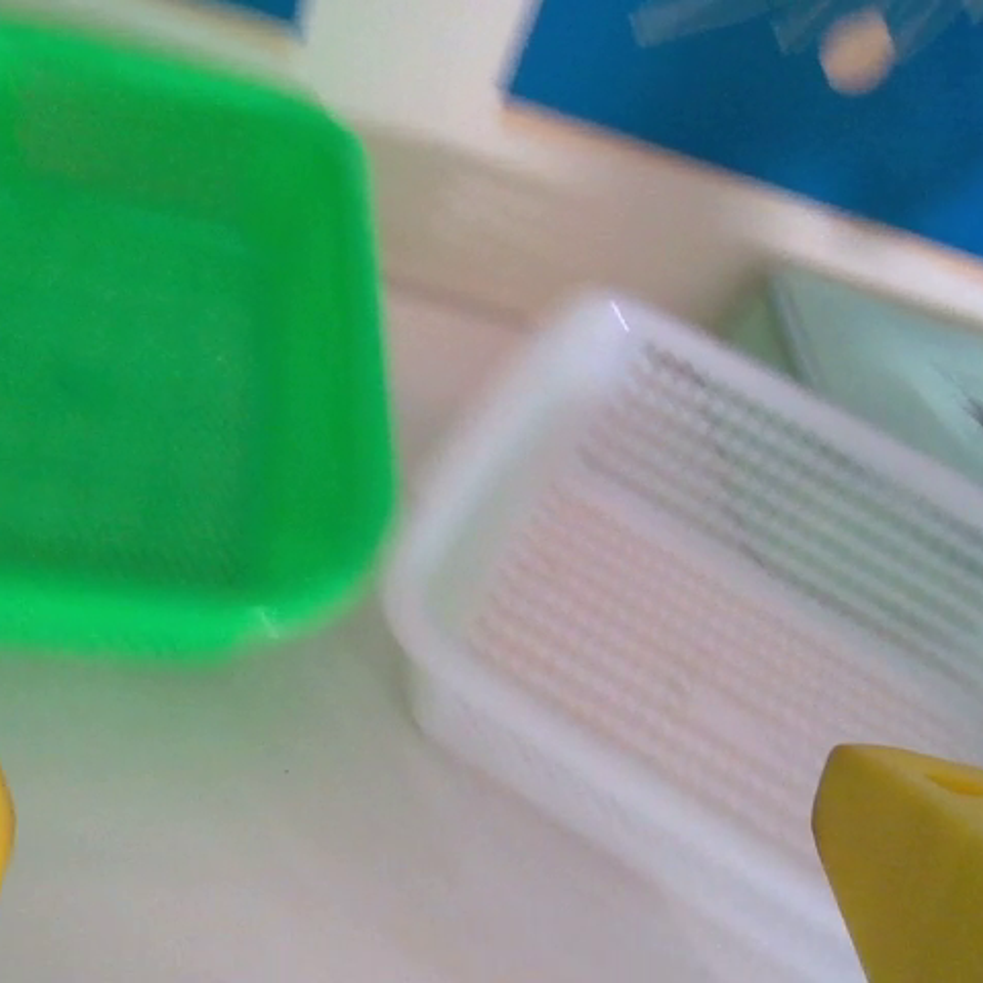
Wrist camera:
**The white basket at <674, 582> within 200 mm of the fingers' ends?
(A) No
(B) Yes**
(A)

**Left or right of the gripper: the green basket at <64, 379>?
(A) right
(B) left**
(B)

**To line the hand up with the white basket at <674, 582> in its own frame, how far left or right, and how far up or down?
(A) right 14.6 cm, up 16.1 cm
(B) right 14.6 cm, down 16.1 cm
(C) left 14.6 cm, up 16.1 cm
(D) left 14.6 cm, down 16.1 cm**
(B)

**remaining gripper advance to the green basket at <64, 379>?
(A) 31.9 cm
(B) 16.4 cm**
(A)

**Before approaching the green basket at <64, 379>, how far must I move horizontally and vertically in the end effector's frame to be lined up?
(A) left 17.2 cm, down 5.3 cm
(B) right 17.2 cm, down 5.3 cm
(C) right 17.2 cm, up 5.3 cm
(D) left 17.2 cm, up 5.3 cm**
(A)

